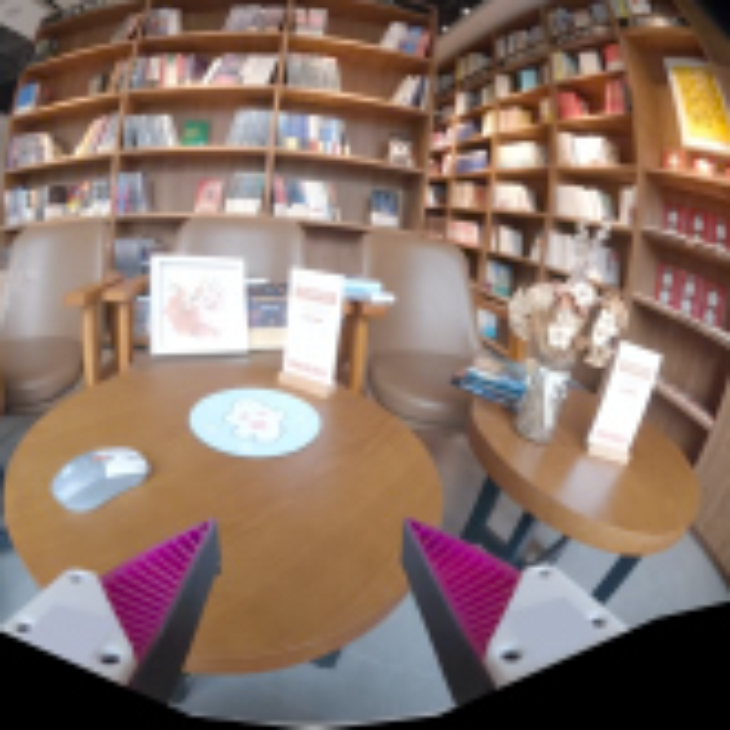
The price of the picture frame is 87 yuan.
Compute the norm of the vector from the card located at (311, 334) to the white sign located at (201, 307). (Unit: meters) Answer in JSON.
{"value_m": 0.522}
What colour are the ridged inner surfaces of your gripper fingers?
They are magenta.
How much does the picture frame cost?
87 yuan.
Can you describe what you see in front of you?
I see two round wooden tables with a few items on them, surrounded by brown chairs and tall wooden shelves full of books.
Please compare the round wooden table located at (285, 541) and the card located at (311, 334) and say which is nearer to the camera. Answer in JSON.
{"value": "round wooden table"}
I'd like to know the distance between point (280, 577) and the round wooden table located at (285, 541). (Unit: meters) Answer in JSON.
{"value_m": 0.046}
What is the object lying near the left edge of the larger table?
It is a computer mouse.
